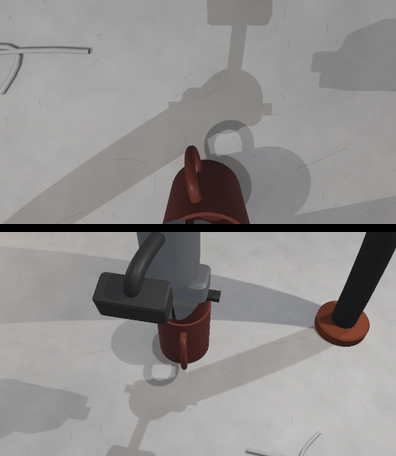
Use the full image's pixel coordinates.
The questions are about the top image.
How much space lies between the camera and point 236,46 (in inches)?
10.94

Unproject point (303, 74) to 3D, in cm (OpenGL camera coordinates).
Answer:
(11.6, 4.2, -28.3)

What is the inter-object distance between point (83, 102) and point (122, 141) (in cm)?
6.1

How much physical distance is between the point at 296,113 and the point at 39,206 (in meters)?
0.327

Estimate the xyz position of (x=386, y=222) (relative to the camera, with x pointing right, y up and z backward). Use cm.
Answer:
(23.4, -13.7, -32.1)

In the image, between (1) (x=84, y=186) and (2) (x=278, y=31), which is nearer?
(2) (x=278, y=31)

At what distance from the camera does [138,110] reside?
29.7cm

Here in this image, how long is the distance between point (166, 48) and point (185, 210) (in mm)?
164

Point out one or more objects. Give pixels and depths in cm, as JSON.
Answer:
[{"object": "mug", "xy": [211, 197], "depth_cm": 23.0}]

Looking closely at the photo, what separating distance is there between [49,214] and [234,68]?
0.942 feet

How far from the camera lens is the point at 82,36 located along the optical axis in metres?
0.280

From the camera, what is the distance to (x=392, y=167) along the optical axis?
305mm

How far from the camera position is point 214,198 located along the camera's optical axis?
8.99 inches

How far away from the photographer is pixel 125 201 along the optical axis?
323 millimetres

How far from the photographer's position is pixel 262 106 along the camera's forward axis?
0.292 metres

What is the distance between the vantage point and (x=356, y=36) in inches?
10.71

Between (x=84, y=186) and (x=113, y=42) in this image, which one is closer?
(x=113, y=42)
